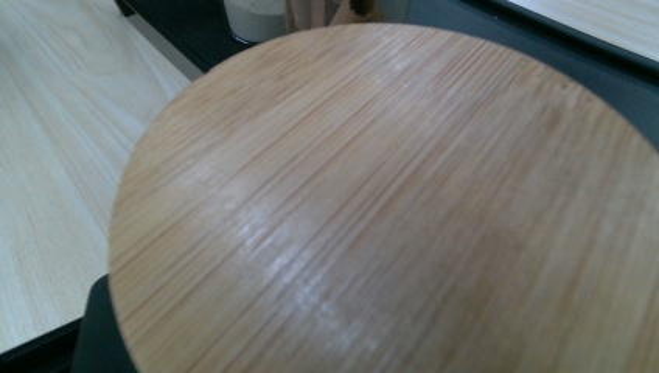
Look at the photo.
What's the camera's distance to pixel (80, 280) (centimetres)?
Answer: 15.4
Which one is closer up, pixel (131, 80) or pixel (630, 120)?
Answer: pixel (630, 120)
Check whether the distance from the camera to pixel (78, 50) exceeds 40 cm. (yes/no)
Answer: No
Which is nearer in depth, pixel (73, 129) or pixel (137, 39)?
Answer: pixel (73, 129)
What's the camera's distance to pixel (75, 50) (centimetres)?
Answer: 24.6
